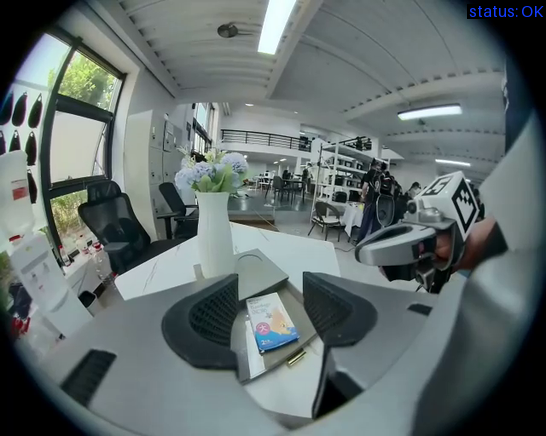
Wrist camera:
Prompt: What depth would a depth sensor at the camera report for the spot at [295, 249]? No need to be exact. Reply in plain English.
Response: 603 mm.

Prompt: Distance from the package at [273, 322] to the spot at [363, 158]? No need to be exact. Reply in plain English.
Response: The distance is about 3760 mm.

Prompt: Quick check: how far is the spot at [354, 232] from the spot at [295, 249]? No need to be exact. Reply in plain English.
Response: roughly 2271 mm

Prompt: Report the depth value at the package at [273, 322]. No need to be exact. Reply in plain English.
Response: It's roughly 242 mm from the lens.

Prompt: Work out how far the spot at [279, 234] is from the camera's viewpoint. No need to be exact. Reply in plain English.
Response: I'd estimate 745 mm.

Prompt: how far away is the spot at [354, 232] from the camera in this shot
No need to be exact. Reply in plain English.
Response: It's roughly 2279 mm from the lens.

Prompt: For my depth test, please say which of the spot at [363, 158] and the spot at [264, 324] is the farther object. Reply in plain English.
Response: The spot at [363, 158] lies farther out.

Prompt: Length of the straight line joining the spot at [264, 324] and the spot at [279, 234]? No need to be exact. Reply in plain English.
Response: It comes to 531 mm.

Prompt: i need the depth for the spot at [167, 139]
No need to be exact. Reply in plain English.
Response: I'd say 1362 mm.

